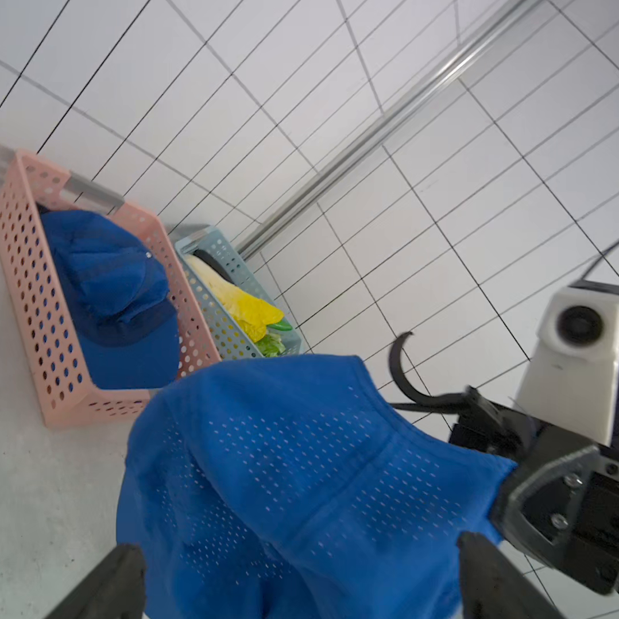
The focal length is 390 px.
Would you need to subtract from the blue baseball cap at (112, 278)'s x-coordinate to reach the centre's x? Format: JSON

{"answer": "no"}

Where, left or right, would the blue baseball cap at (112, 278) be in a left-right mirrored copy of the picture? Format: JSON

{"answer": "right"}

